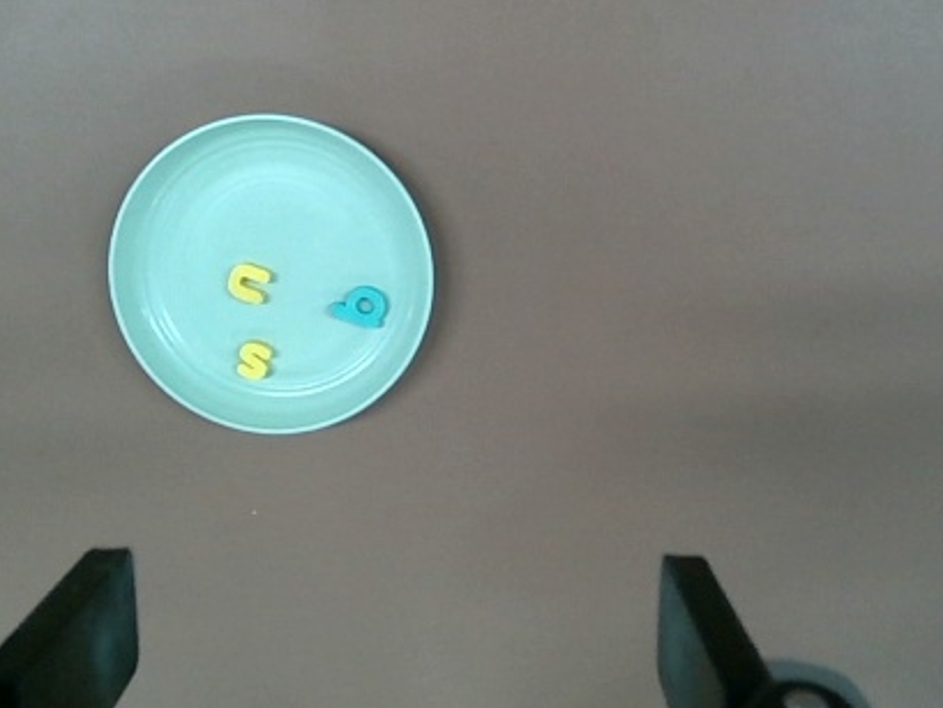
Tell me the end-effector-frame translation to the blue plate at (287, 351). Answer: left: 9.9 cm; down: 5.2 cm; forward: 40.6 cm
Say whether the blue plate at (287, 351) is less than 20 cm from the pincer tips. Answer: no
